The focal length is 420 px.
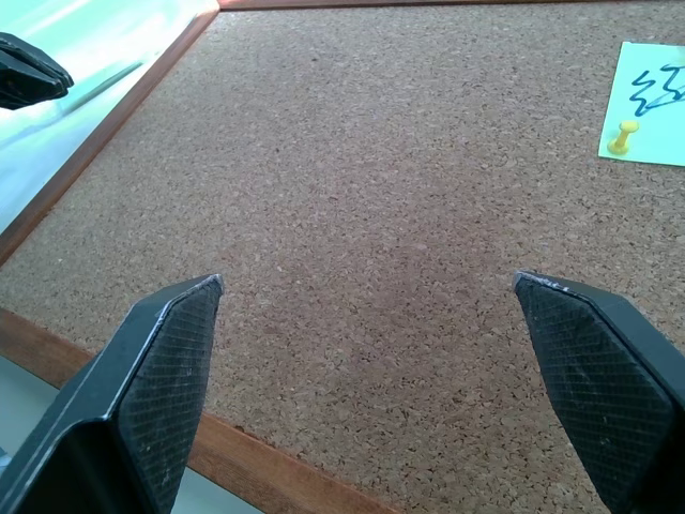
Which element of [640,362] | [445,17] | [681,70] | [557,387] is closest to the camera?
[640,362]

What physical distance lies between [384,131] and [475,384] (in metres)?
0.136

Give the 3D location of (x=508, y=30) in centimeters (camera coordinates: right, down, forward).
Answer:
(9.7, -12.8, 23.5)

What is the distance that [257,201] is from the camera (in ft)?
0.713

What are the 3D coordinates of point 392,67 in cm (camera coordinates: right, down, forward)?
(3.2, -11.0, 24.5)

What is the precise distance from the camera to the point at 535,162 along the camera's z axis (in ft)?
0.602

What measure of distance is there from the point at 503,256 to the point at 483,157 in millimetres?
54

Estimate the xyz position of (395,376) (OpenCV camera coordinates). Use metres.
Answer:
(0.021, 0.043, 0.151)

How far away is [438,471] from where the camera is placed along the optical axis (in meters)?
0.132

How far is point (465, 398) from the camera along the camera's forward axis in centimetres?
14.1

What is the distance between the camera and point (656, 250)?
14.9cm

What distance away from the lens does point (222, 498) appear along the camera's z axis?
14.3 cm

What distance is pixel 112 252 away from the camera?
22.6 centimetres

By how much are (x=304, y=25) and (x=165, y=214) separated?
169 millimetres

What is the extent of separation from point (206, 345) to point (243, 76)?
24.0cm

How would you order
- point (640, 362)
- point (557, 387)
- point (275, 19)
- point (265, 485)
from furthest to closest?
1. point (275, 19)
2. point (265, 485)
3. point (557, 387)
4. point (640, 362)

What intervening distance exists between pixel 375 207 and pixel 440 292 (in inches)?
2.11

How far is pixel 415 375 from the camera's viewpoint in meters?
0.150

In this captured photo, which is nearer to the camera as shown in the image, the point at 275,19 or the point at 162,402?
the point at 162,402

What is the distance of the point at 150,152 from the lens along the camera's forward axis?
264 millimetres

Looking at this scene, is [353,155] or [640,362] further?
[353,155]

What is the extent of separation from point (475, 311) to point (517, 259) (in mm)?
27

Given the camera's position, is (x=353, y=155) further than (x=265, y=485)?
Yes
